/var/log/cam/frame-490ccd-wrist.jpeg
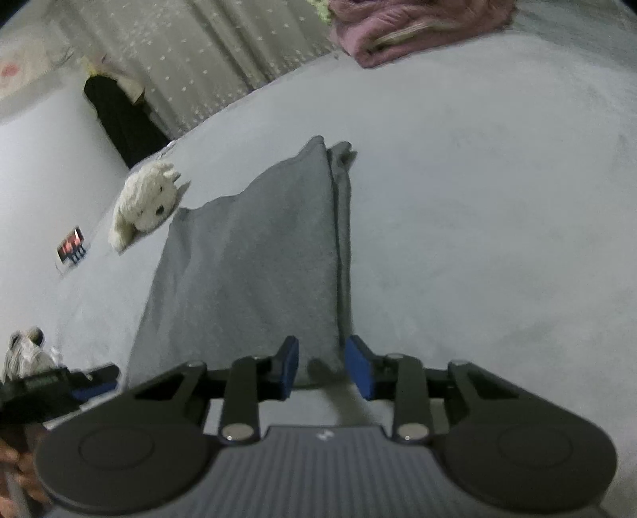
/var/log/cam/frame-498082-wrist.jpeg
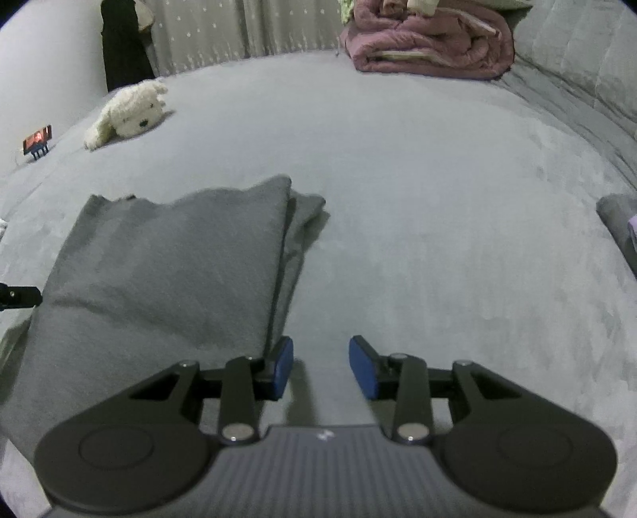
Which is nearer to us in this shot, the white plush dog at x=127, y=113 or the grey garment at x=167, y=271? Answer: the grey garment
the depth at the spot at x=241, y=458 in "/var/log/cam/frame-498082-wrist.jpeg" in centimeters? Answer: 4.6 cm
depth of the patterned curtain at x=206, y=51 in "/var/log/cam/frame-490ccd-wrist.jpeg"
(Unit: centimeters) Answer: 173.7 cm
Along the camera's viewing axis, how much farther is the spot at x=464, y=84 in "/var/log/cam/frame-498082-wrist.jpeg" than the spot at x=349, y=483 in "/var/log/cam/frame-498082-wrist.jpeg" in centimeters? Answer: 58.0 cm
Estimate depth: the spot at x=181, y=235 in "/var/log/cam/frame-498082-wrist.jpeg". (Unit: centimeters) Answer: 22.2 cm
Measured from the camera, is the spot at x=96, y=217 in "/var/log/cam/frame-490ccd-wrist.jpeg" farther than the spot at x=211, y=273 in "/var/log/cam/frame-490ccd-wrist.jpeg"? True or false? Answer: true
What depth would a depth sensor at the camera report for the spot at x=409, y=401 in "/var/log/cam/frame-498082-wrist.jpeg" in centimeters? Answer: 6.7 cm
